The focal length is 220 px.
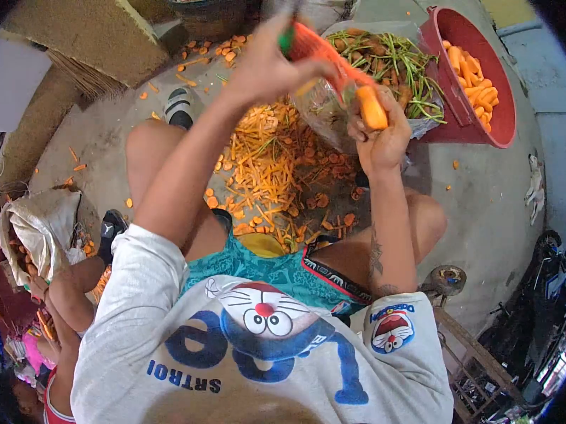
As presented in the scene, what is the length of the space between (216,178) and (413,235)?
2.245ft

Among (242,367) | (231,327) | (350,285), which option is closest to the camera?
(242,367)

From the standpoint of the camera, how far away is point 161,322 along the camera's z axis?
17.6cm

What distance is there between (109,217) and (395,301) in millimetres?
1029

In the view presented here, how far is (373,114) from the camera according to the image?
0.237 m

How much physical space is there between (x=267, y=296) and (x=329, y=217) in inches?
24.68

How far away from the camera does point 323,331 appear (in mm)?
239

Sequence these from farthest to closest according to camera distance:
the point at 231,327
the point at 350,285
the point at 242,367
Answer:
1. the point at 350,285
2. the point at 231,327
3. the point at 242,367

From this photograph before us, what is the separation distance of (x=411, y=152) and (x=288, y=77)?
0.855 m

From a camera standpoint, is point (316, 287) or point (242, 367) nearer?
point (242, 367)

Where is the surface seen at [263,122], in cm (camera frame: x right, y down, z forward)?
(-6.8, -32.0, 72.8)

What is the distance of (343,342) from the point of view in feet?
0.743

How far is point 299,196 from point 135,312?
0.719 meters

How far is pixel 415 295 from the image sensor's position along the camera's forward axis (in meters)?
0.302

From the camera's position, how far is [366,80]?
8.64 inches

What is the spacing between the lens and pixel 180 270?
0.280 meters

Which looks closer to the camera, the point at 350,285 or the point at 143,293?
the point at 143,293

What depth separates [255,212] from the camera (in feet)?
2.702

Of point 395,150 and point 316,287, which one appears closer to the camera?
point 395,150

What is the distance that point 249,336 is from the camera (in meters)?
0.222

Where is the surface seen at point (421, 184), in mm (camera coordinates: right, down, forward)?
(656, -133, 875)

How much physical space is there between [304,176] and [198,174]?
611mm

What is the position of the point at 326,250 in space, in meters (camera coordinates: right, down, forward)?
(0.101, 0.089, 0.495)
